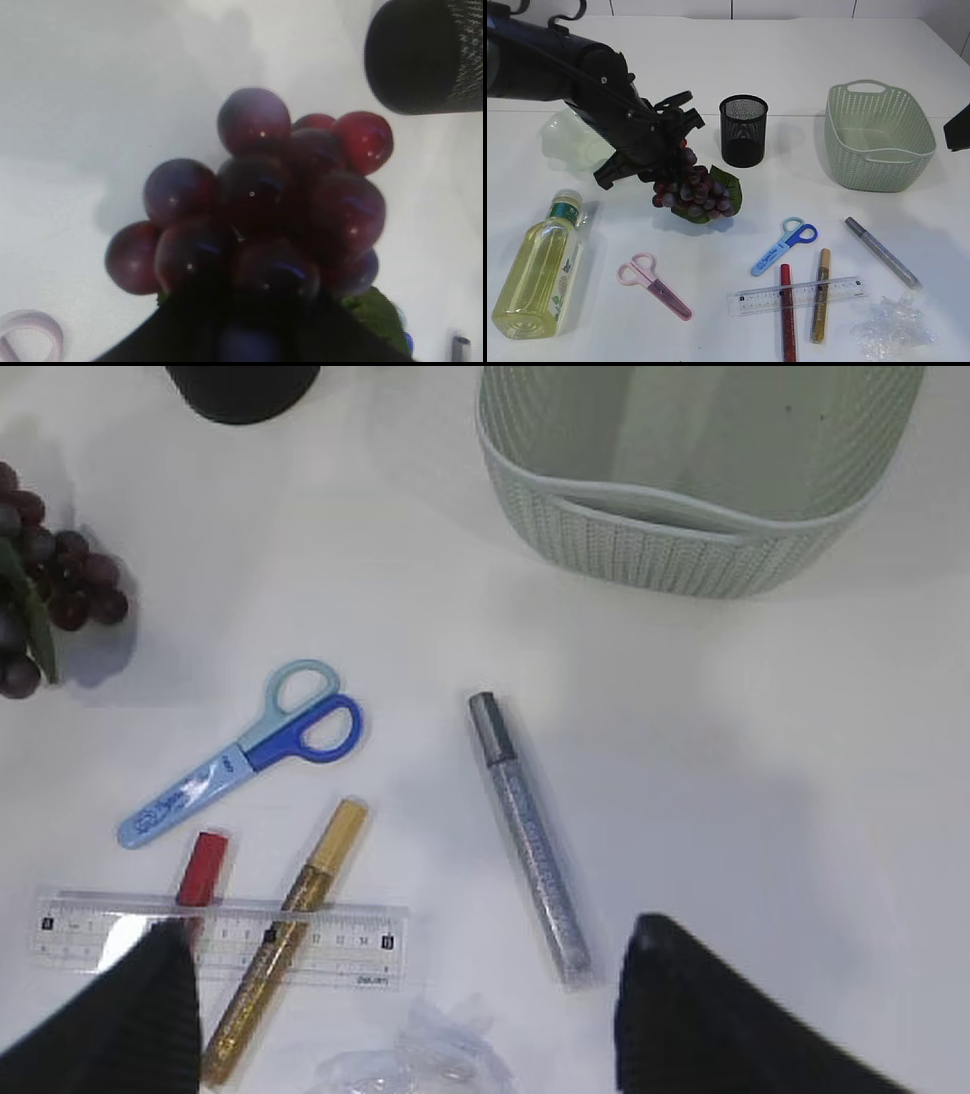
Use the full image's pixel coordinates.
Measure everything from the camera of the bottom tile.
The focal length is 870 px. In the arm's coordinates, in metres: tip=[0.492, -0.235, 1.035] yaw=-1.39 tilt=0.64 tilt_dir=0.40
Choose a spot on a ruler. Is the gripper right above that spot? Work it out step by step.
Ruler: pixel (221, 937)
Spot straight below the gripper: (487, 935)
Gap right in the image ≈ -0.113 m
Gap up in the image ≈ 0.000 m
Image right, in the arm's axes = (cos(yaw), sin(yaw)) = (cos(-1.39), sin(-1.39)) = (0.180, -0.984)
Image up, in the arm's axes = (-sin(yaw), cos(yaw)) = (0.984, 0.180)
Move = gap right × image right + gap up × image up = -0.113 × (0.180, -0.984) + 0.000 × (0.984, 0.180) = (-0.020, 0.111) m
Goal = tip + move = (0.492, -0.235) + (-0.020, 0.111) = (0.472, -0.124) m
Length of the move = √((-0.020)² + 0.111²) = 0.113 m
Lined up (within 0.02 m)? 0.113 ≥ 0.02, so no
